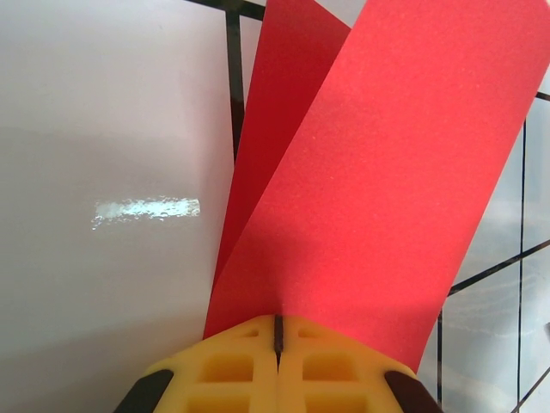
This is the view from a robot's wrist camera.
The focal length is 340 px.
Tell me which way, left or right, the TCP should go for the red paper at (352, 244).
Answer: right
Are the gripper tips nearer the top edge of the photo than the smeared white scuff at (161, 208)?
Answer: no
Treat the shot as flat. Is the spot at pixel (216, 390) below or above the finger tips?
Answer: below
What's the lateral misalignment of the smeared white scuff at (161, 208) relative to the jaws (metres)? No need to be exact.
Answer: left: 0.03 metres
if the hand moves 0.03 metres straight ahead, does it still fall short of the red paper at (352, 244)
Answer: no
